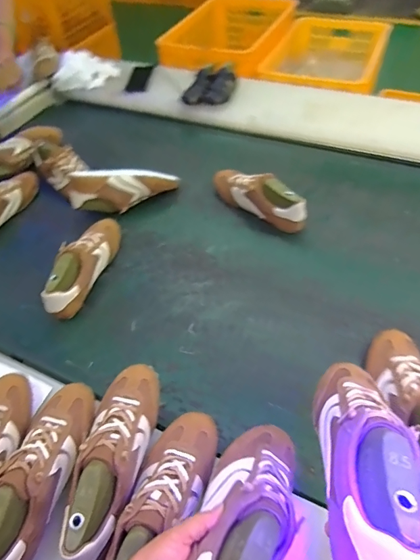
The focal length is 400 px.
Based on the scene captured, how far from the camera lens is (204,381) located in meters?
0.697

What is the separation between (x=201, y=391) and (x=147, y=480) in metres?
0.210

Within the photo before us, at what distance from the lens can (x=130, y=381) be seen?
599mm

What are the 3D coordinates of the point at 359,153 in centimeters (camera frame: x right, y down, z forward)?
(40.5, -34.2, 110.1)

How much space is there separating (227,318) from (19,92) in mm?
992

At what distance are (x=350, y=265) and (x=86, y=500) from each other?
677mm

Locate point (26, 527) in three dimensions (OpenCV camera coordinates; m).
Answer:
(-0.222, 0.300, 0.474)

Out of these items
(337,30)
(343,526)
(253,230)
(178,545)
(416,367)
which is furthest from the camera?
(337,30)

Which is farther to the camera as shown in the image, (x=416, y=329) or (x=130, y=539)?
(x=416, y=329)

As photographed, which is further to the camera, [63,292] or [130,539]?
[63,292]

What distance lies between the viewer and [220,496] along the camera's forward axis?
436 mm

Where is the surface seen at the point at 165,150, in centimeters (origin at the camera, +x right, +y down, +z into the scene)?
(-13.0, -37.5, 116.8)

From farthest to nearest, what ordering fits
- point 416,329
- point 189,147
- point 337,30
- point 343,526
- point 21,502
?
point 337,30, point 189,147, point 416,329, point 21,502, point 343,526

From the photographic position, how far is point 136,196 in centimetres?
97.5

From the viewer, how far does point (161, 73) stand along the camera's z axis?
1285mm

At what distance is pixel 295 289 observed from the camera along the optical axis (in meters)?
0.847

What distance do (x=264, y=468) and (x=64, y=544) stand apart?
23.9 cm

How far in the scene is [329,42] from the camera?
193.2cm

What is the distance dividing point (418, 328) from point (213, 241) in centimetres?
45.2

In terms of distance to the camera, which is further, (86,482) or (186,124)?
(186,124)

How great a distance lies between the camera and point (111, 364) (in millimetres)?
724

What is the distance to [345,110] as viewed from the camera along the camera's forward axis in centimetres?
108.9

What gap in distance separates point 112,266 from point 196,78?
2.254 ft
